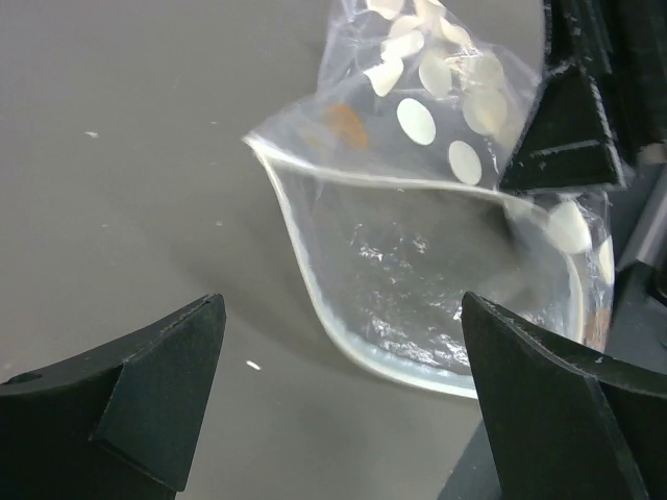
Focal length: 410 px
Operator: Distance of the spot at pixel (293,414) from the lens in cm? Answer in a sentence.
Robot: In camera coordinates, the spot at pixel (293,414) has a depth of 21.5 centimetres.
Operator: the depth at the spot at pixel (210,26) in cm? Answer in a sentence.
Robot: The camera depth at the spot at pixel (210,26) is 32.2 centimetres.
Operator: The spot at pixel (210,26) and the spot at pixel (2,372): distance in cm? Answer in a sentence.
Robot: The 3D distance between the spot at pixel (210,26) and the spot at pixel (2,372) comes to 27.6 centimetres.
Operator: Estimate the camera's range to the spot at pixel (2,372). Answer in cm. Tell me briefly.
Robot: The depth of the spot at pixel (2,372) is 20.1 centimetres.
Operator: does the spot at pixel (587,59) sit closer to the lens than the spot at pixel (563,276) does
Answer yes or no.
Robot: yes
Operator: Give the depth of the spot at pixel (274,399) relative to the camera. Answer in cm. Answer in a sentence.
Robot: From the lens, the spot at pixel (274,399) is about 21.7 centimetres away.
